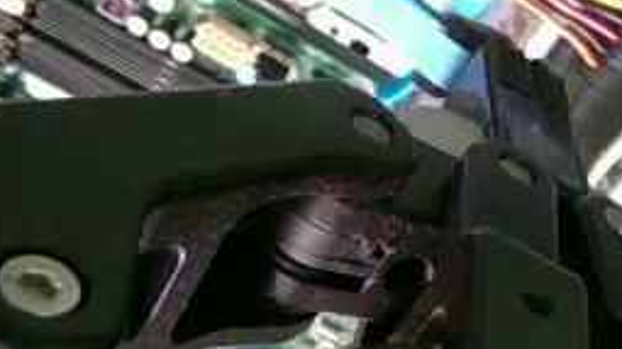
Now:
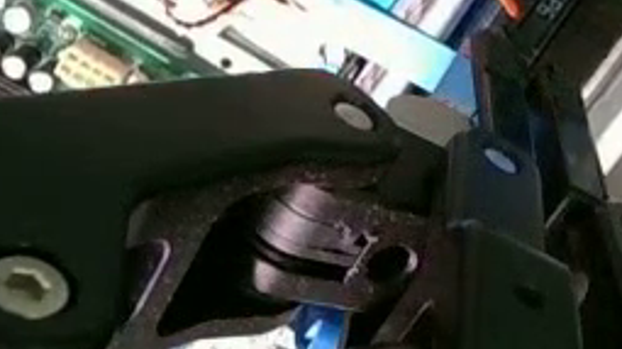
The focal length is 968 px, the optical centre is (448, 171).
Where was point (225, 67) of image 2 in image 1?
[333, 35]
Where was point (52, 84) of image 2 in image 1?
[191, 53]
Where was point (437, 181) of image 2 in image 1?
moved
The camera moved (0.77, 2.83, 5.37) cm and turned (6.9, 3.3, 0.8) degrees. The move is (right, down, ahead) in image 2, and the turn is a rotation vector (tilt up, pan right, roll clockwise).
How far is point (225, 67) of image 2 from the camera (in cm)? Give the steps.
Match in image 1: (333, 35)
Lens distortion: small
Corrected for the turn = (333, 35) rotated by (-6.9, -3.3, -0.8) degrees = (276, 154)
Parallax in y = 154 - 67 = 87 px
Pixels from centre = 154 - 171 = -17 px
Depth = (focal length × move down - pixels from centre × move ahead) / parallax = (968 × 2.83 - (-17) × 5.37) / 87 = (2739.44 - (-91.29)) / 87 = 2830.73 / 87 = 32.5 cm
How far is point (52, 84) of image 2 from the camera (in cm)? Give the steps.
Match in image 1: (191, 53)
Lens distortion: small
Corrected for the turn = (191, 53) rotated by (-6.9, -3.3, -0.8) degrees = (132, 173)
Parallax in y = 173 - 84 = 89 px
Pixels from centre = 173 - 171 = 2 px
Depth = (focal length × move down - pixels from centre × move ahead) / parallax = (968 × 2.83 - 2 × 5.37) / 89 = (2739.44 - 10.74) / 89 = 2728.7 / 89 = 30.7 cm
